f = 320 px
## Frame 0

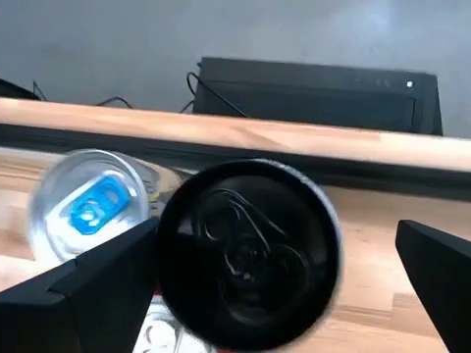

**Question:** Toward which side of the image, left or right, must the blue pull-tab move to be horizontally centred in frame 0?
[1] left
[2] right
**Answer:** [2] right

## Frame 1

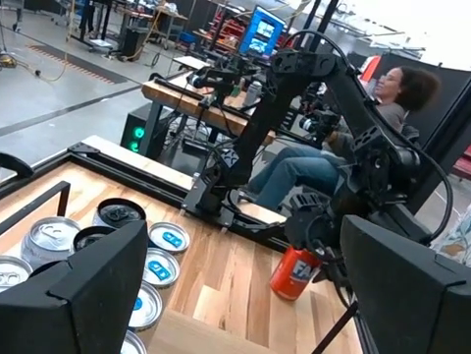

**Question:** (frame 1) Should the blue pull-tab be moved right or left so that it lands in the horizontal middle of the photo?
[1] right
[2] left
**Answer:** [1] right

